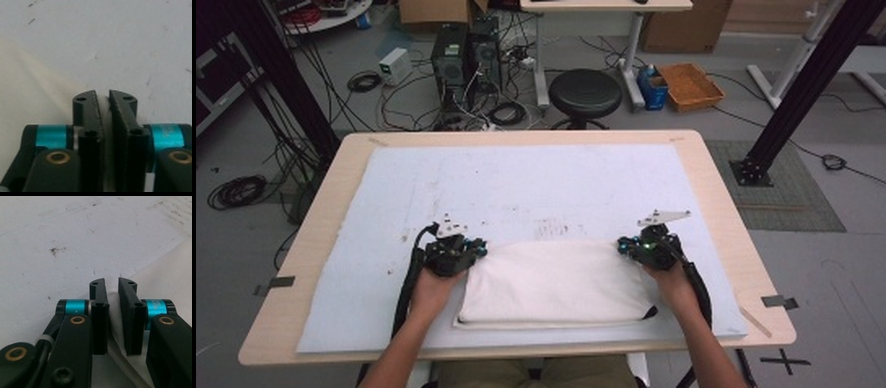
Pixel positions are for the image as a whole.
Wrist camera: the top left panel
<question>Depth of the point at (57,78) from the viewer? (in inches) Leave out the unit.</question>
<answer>4.7</answer>
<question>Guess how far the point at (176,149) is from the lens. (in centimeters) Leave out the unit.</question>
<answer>7.7</answer>
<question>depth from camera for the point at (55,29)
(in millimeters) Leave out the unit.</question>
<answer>146</answer>
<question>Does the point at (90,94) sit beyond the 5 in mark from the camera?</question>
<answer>No</answer>
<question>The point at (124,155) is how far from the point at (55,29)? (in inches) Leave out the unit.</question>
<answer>3.4</answer>
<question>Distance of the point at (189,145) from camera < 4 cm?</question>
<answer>No</answer>
